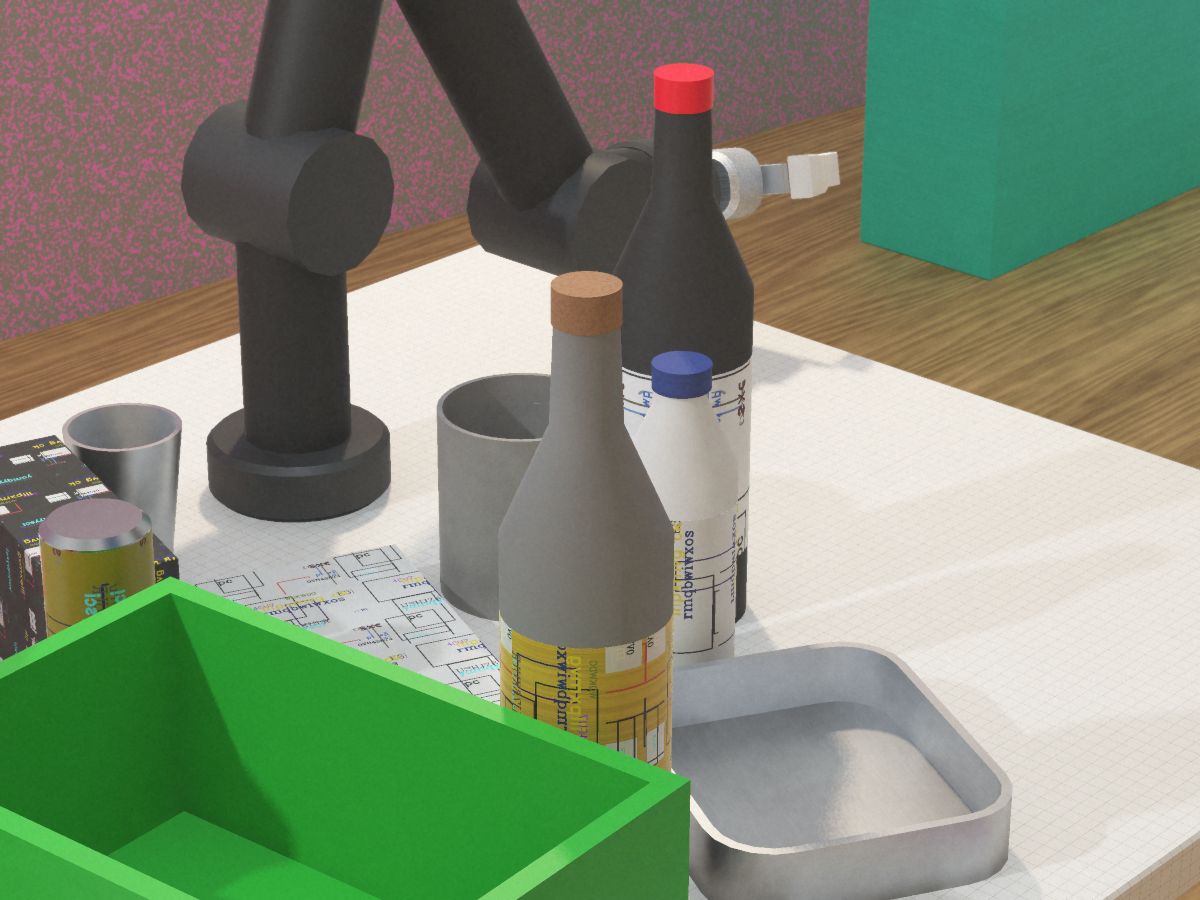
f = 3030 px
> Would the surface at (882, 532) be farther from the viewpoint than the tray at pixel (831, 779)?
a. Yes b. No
a
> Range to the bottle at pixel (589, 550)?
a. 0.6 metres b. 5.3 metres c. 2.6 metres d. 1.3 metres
d
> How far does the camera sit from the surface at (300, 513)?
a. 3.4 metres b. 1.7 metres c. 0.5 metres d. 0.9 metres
b
